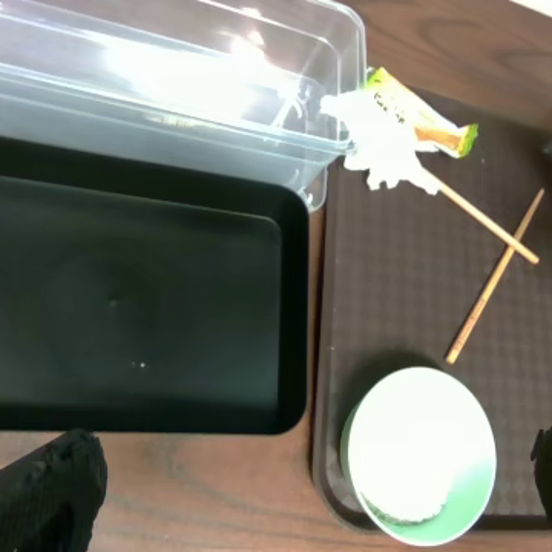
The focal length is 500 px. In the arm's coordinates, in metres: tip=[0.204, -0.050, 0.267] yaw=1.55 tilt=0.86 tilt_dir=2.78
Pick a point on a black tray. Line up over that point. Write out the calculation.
Black tray: at (75, 298)
Going straight down, the gripper lands at: (166, 451)
Gap right in the picture: about -0.073 m
Gap up in the picture: about 0.101 m
Picture right, in the arm's axes = (cos(yaw), sin(yaw)) = (cos(1.55), sin(1.55)) = (0.021, 1.000)
Picture up, in the arm's axes = (-sin(yaw), cos(yaw)) = (-1.000, 0.021)
Move = gap right * picture right + gap up * picture up = -0.073 * (0.021, 1.000) + 0.101 * (-1.000, 0.021) = (-0.103, -0.071) m
New position = tip + move = (0.204, -0.050) + (-0.103, -0.071) = (0.101, -0.121) m
Length of the move = sqrt((-0.103)^2 + (-0.071)^2) = 0.125 m
Lined up already (within 0.02 m)? 0.125 >= 0.02, so no
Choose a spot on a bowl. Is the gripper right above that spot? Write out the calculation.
Bowl: at (416, 442)
Going straight down, the gripper lands at: (166, 451)
Gap right in the picture: about 0.185 m
Gap up in the picture: about 0.008 m
Picture right, in the arm's axes = (cos(yaw), sin(yaw)) = (cos(1.55), sin(1.55)) = (0.021, 1.000)
Picture up, in the arm's axes = (-sin(yaw), cos(yaw)) = (-1.000, 0.021)
Move = gap right * picture right + gap up * picture up = 0.185 * (0.021, 1.000) + 0.008 * (-1.000, 0.021) = (-0.004, 0.185) m
New position = tip + move = (0.204, -0.050) + (-0.004, 0.185) = (0.200, 0.135) m
Length of the move = sqrt((-0.004)^2 + 0.185^2) = 0.185 m
Lined up (within 0.02 m)? 0.185 >= 0.02, so no
